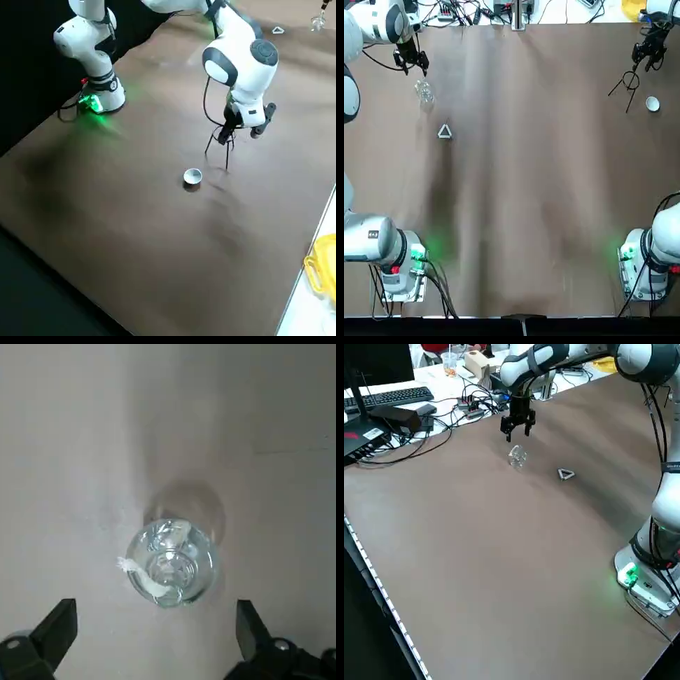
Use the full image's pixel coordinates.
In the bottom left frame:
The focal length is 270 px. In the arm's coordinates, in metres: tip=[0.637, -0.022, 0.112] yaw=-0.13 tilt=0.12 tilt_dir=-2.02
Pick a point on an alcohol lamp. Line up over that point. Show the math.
Alcohol lamp: pixel (171, 564)
Where the gripper would land: (163, 576)
Offset right in the picture ≈ 0.005 m
Offset up in the picture ≈ 0.001 m
Picture right, in the arm's axes = (cos(yaw), sin(yaw)) = (cos(-0.13), sin(-0.13)) = (0.992, -0.130)
Picture up, in the arm's axes = (-sin(yaw), cos(yaw)) = (0.130, 0.992)
Move = offset right × picture right + offset up × picture up = 0.005 × (0.992, -0.130) + 0.001 × (0.130, 0.992) = (0.005, 0.000) m
New position = tip + move = (0.637, -0.022) + (0.005, 0.000) = (0.642, -0.022) m
Length of the move = √(0.005² + 0.000²) = 0.005 m
Already lined up (within 0.02 m)? 0.005 < 0.02, so yes
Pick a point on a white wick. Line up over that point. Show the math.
White wick: pixel (150, 585)
Where the gripper would land: (163, 576)
Offset right in the picture ≈ -0.009 m
Offset up in the picture ≈ -0.004 m
Picture right, in the arm's axes = (cos(yaw), sin(yaw)) = (cos(-0.13), sin(-0.13)) = (0.992, -0.130)
Picture up, in the arm's axes = (-sin(yaw), cos(yaw)) = (0.130, 0.992)
Move = offset right × picture right + offset up × picture up = -0.009 × (0.992, -0.130) + (-0.004) × (0.130, 0.992) = (-0.009, -0.003) m
New position = tip + move = (0.637, -0.022) + (-0.009, -0.003) = (0.628, -0.025) m
Length of the move = √((-0.009)² + (-0.003)²) = 0.009 m
Already lined up (within 0.02 m)? 0.009 < 0.02, so yes
